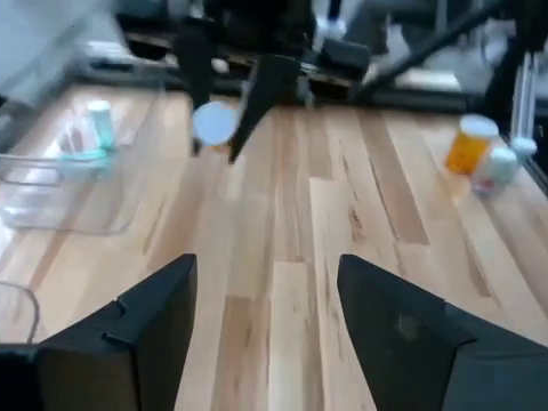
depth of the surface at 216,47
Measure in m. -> Close to 0.276 m.
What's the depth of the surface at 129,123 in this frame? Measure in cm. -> The surface at 129,123 sits about 55.4 cm away.
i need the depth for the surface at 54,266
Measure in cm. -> 35.6 cm, roughly.
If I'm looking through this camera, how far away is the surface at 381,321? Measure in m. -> I'd estimate 0.083 m.
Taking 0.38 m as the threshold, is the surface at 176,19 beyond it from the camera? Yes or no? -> no
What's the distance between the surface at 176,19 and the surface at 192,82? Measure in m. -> Roughly 0.044 m.
